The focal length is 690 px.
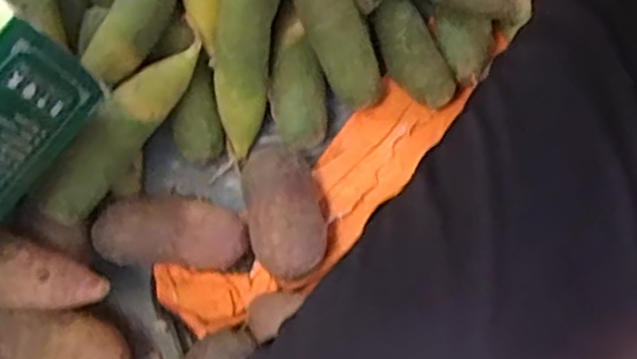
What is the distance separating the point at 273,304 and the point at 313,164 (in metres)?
0.171

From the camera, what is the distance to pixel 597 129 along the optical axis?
1.094ft

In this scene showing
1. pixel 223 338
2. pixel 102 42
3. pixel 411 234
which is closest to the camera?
pixel 411 234

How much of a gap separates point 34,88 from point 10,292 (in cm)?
18.8

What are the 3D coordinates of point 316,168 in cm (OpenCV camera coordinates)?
(-0.1, -1.3, 73.8)

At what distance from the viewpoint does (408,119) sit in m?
0.744

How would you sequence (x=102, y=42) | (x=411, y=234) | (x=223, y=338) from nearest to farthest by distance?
(x=411, y=234) → (x=223, y=338) → (x=102, y=42)

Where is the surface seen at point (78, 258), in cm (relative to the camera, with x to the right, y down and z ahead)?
(-22.3, 7.1, 67.5)

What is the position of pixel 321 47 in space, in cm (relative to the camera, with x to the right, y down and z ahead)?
(0.4, -14.1, 72.6)

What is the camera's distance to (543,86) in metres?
0.358

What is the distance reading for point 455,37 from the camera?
2.410ft

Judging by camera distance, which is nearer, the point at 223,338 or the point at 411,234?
the point at 411,234

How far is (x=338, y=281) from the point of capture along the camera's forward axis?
1.060 feet

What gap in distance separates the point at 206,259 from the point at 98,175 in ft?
0.420

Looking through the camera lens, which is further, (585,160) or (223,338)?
(223,338)

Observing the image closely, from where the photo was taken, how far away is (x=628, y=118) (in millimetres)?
337

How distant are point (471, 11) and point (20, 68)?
42.6 cm

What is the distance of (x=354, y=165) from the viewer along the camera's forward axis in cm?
73.4

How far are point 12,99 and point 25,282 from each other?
177mm

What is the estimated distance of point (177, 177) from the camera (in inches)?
30.24

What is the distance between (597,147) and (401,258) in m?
0.112

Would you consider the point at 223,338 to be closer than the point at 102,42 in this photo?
Yes

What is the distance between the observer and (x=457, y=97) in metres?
0.732
